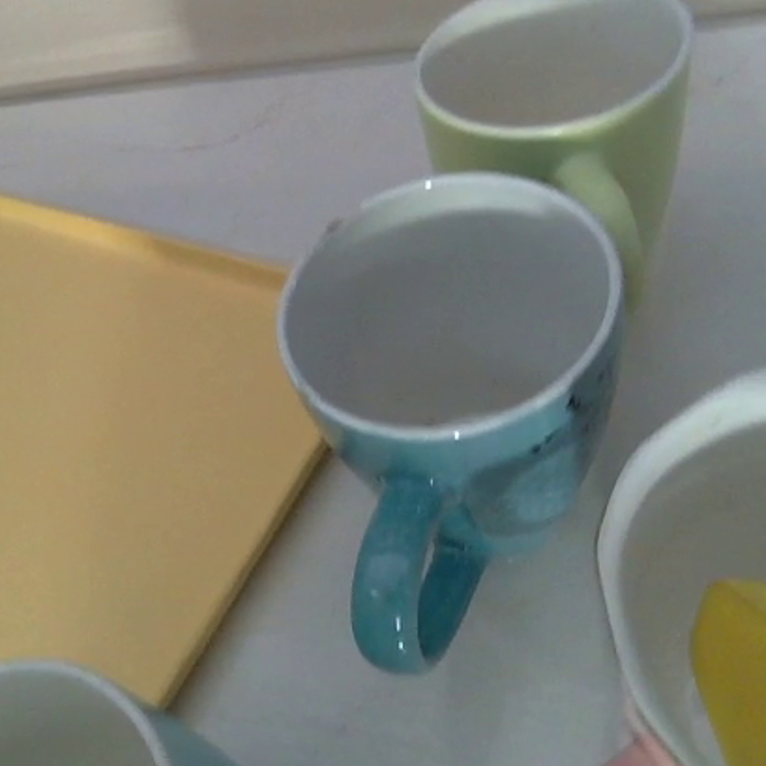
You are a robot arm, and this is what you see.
The off-center distance of the teal-handled mug near (452, 321) from the gripper centerline is 0.04 m right.
Along the gripper's pointing direction, the handle near (405, 609) lies ahead of the fingertips by 0.04 m.
Aligning the TCP with the handle near (405, 609) requires a shift to the right.
